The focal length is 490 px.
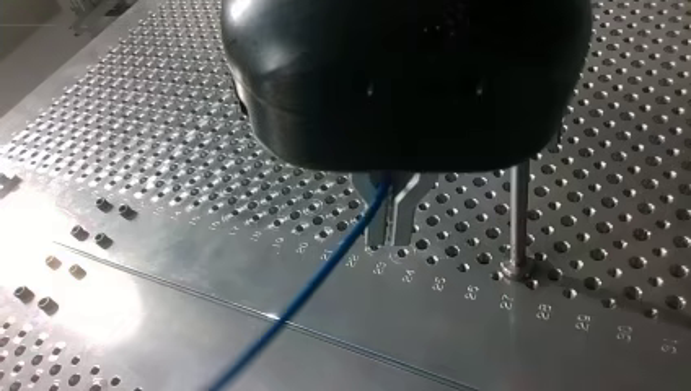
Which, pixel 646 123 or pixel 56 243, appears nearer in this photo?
pixel 646 123

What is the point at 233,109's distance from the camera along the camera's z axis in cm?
47.0

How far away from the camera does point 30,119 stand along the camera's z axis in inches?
21.82

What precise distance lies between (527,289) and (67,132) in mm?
476

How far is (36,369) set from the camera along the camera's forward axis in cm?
33.2

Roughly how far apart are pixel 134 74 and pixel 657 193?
1.723 ft

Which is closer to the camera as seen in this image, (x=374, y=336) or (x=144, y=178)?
(x=374, y=336)

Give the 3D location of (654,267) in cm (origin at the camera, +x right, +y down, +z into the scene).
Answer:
(16.7, 3.1, 27.3)

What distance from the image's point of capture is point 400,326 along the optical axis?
288 millimetres

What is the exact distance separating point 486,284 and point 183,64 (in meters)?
0.42

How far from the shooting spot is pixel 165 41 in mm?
598

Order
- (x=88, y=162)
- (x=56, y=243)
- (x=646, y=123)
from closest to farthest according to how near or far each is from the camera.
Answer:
1. (x=646, y=123)
2. (x=56, y=243)
3. (x=88, y=162)

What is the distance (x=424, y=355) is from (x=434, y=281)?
0.05 metres

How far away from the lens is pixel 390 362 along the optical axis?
276 millimetres

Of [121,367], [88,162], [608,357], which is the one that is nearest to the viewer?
[608,357]

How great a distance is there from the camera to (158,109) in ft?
1.65

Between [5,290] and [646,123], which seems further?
[5,290]

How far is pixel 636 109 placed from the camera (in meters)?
0.35

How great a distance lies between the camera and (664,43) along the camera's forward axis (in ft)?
1.26

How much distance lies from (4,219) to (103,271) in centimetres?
15.2

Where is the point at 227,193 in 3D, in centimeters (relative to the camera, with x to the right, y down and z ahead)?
(-10.0, -1.4, 39.9)

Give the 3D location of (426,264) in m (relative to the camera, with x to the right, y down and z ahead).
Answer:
(0.047, 0.034, 0.310)

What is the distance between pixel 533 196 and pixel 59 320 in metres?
0.34
